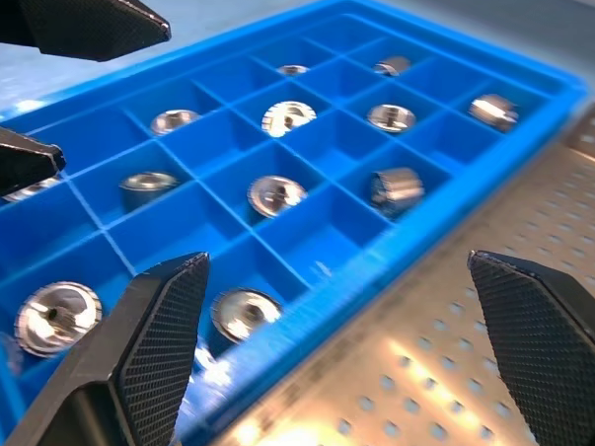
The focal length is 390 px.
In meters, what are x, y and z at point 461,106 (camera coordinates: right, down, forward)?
(0.122, -0.087, 0.289)

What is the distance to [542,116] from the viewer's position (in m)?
0.25

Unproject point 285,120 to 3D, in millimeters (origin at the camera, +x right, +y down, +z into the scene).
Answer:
(-9, -76, 287)

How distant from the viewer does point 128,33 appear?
0.14 meters

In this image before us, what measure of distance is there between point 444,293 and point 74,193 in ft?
0.72

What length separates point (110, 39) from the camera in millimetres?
138

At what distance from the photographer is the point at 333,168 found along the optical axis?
0.29m

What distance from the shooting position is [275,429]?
0.18m

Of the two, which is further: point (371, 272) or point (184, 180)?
point (184, 180)

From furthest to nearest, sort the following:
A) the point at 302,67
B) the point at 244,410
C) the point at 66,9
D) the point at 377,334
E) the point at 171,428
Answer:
the point at 302,67 > the point at 377,334 > the point at 244,410 > the point at 66,9 > the point at 171,428

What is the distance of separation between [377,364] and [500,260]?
12.9 centimetres

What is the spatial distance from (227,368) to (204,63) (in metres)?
0.23

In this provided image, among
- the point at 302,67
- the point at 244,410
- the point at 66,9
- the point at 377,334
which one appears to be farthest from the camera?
the point at 302,67

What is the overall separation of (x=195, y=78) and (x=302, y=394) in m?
0.23

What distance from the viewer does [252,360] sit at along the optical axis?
0.15 metres

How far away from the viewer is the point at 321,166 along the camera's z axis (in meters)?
0.29

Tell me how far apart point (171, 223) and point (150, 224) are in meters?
0.01

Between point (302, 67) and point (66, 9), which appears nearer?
point (66, 9)

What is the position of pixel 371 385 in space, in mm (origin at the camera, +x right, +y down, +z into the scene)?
(37, 82, 196)

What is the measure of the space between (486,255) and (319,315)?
0.264 feet

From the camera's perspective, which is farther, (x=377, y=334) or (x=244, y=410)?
(x=377, y=334)

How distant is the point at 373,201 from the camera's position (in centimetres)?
25.5

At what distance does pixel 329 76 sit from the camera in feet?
1.05
